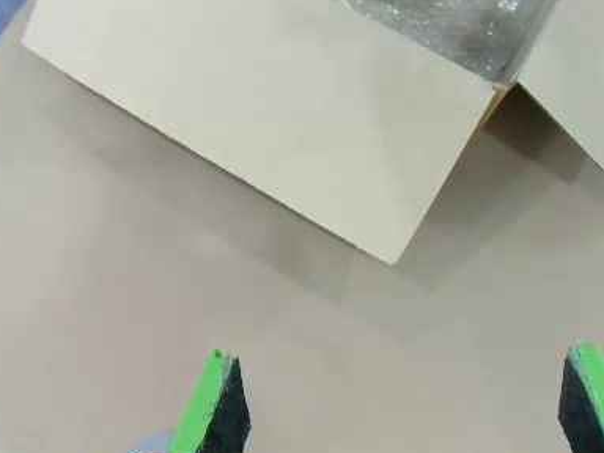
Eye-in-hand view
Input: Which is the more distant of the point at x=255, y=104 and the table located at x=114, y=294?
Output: Looks like the table located at x=114, y=294.
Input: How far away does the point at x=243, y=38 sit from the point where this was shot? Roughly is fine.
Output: Roughly 35 cm.
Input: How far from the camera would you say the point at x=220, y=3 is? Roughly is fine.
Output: Approximately 35 cm.
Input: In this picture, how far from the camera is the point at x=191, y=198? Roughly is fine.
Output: It's 42 cm away.
